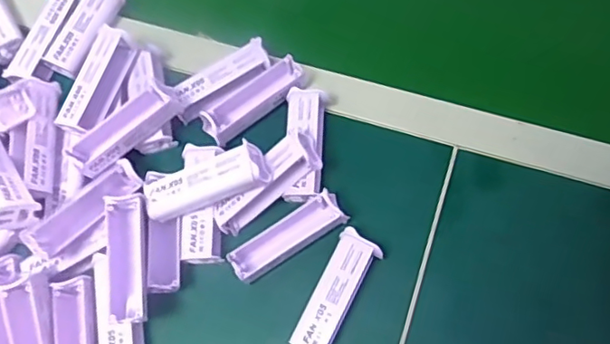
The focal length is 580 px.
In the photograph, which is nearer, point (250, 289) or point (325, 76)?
point (250, 289)

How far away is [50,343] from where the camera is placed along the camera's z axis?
47.1 centimetres

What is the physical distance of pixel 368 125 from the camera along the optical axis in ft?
1.764

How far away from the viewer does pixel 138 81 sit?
549 mm

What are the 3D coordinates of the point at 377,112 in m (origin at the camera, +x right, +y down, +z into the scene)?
(0.069, -0.056, 0.538)

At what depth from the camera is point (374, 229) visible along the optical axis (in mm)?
498

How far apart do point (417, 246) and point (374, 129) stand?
120 millimetres

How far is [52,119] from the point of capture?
0.524 meters

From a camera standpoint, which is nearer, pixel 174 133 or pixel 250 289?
pixel 250 289

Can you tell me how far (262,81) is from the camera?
542 mm

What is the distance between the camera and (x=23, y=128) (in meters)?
0.507

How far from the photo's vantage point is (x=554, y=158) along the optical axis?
1.637 ft

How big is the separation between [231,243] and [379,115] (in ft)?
0.587

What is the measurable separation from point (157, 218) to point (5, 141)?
0.502 feet

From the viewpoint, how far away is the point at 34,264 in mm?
503

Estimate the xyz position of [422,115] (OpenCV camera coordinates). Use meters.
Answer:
(0.110, -0.053, 0.530)

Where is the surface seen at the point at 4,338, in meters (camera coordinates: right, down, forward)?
(-0.234, 0.129, 0.475)

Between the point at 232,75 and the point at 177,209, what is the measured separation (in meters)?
0.136

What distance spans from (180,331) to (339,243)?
0.155m

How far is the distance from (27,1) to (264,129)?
12.49 inches
